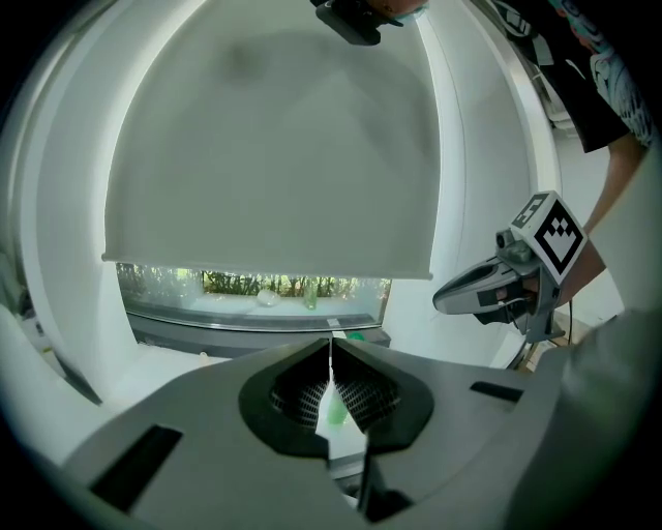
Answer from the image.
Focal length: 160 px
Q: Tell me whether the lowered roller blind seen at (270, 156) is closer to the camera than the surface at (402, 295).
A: yep
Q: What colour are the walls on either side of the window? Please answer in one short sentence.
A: The walls on either side of the window are white.
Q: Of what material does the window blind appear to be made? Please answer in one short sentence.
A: The window blind appears to be made of fabric.
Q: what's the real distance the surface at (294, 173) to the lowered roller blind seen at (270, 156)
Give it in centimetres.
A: 5.0
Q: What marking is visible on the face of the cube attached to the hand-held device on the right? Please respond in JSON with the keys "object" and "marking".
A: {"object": "cube on the hand-held device", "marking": "black and white square fiducial-style pattern"}
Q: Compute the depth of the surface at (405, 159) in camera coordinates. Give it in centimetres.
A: 27.6
